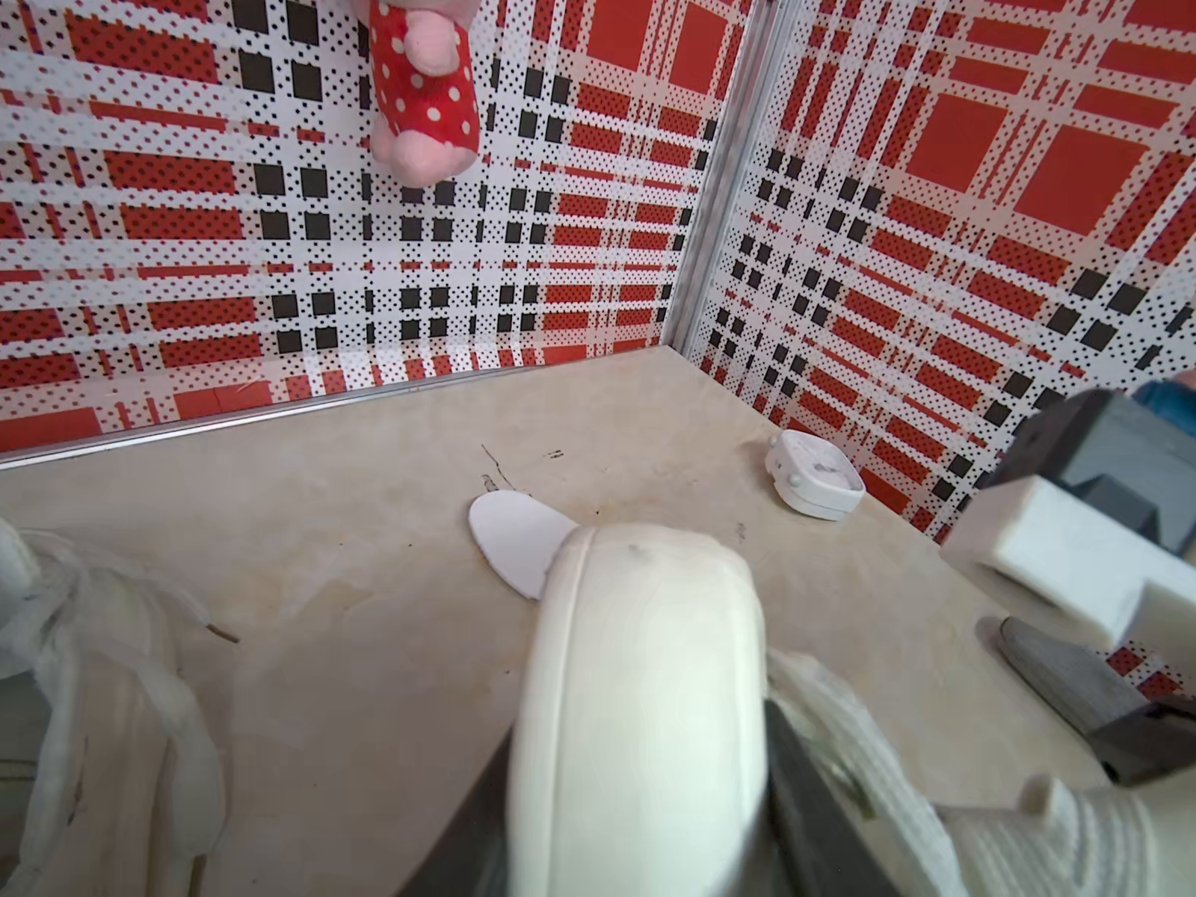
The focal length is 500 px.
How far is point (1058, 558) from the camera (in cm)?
10.0
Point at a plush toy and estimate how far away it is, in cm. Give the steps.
Position in the image: (426, 125)
Endpoints: (374, 93), (474, 93)
Size in pixels = 474 − 374 = 100 px
True size ≈ 6.9 cm
Depth = focal length × true size ÷ size in pixels = 500 × 6.9 ÷ 100 = 34.5 cm
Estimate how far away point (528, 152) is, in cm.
51.3
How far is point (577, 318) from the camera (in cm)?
67.6
